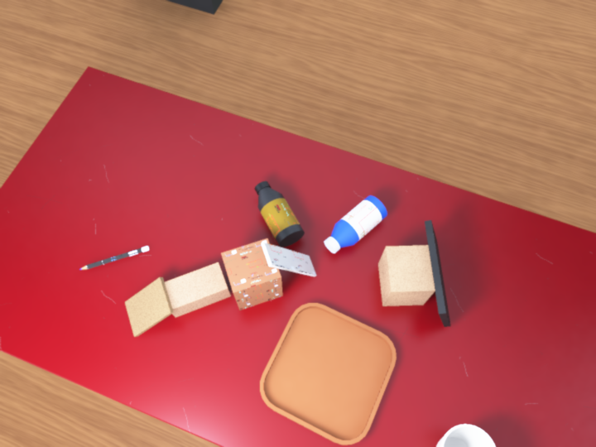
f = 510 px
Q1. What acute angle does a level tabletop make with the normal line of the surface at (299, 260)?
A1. 32°

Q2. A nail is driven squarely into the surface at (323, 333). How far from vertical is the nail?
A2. 0°

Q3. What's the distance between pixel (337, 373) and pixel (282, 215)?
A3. 11.8 in

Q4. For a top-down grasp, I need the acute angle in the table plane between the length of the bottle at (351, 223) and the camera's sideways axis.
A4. 42°

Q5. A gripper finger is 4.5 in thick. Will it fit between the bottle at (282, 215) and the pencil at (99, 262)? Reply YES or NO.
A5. YES

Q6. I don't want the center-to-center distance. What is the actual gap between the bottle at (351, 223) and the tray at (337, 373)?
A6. 3.9 in

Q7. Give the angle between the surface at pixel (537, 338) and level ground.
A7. 0°

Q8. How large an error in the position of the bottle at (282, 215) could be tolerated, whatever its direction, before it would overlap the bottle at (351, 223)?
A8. 1.6 in

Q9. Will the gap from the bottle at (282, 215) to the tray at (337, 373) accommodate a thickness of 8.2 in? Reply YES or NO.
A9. NO

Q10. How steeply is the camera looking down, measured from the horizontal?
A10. 65°

